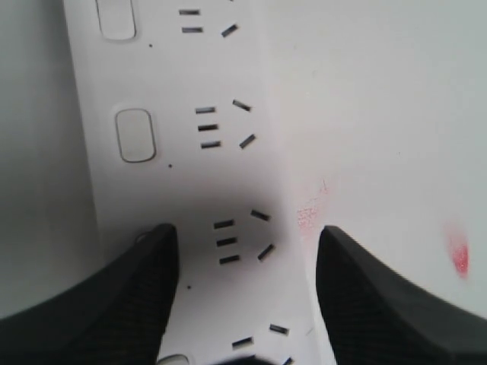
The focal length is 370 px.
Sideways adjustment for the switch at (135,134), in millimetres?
Left by 36 mm
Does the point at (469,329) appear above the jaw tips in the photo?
No
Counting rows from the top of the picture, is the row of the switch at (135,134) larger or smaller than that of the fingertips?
Smaller
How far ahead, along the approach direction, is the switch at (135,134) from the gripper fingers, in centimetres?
1.9 cm
